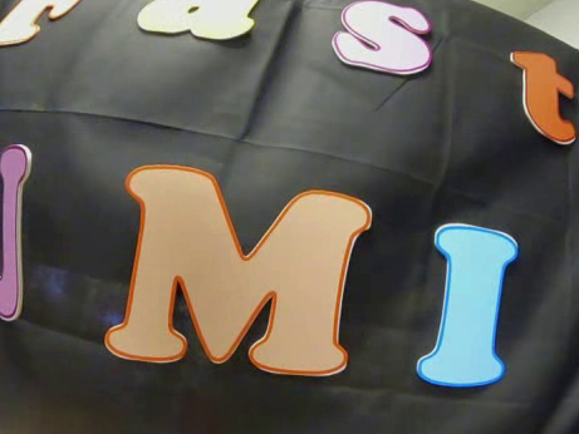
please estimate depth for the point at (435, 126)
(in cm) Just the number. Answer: 66.8
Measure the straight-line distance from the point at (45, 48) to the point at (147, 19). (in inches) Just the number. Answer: 8.3
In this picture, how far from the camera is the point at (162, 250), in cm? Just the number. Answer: 54.3
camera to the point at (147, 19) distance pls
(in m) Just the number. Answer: 0.655
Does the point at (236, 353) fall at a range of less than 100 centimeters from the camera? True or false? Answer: true
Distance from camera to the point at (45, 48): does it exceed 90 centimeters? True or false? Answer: false
